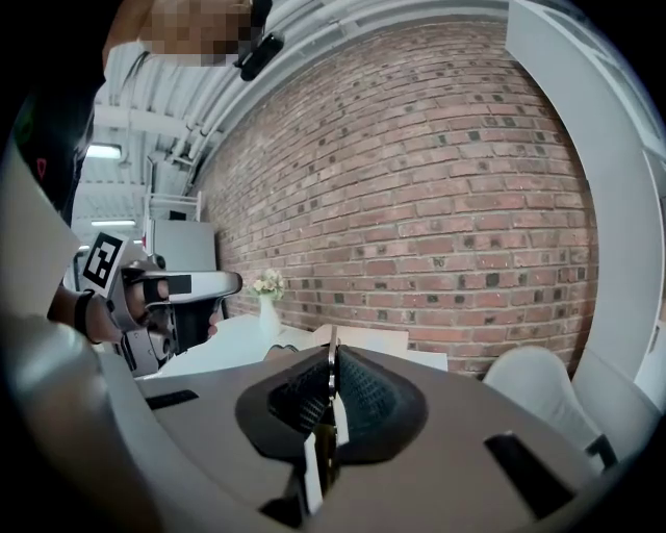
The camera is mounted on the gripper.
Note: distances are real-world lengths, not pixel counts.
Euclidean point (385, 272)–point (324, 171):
513 mm
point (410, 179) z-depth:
469 mm
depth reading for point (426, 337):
484 mm
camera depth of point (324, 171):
642 mm
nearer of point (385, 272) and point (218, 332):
point (385, 272)
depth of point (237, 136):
1103 mm
